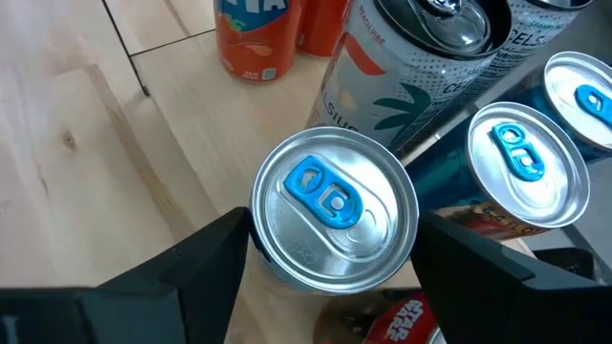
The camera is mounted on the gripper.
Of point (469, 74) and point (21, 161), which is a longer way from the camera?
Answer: point (21, 161)
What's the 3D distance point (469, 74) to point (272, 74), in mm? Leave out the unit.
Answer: 171
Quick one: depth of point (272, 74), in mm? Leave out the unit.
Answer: 249
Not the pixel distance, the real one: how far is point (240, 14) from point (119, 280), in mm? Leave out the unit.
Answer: 180
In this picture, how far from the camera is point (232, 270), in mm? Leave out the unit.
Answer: 87
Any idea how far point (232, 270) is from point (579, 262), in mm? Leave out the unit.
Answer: 332
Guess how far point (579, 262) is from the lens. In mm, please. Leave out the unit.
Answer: 276
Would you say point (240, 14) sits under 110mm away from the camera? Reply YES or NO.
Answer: NO
